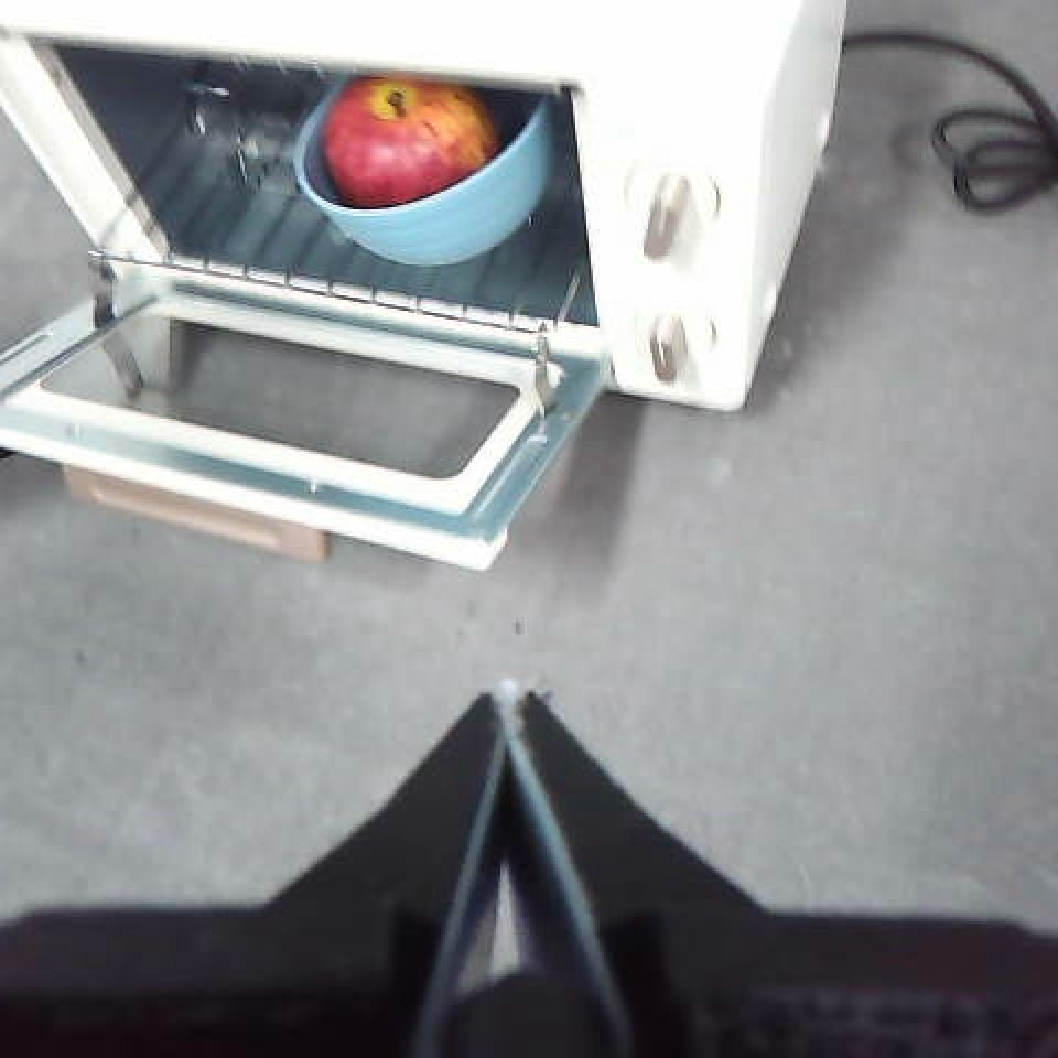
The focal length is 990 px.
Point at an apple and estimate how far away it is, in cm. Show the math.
Pixel: (402, 137)
Edges: (325, 142), (497, 142)
Span in the image = 497 - 325 = 172 px
Actual span: about 7.2 cm
Depth = focal length * actual span / span in the image = 990 * 7.2 / 172 = 41.4 cm
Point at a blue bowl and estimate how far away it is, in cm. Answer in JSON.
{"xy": [452, 225], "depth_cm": 41.2}
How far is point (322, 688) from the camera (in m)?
0.470
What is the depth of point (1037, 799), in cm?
39.9
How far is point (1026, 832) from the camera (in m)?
0.393
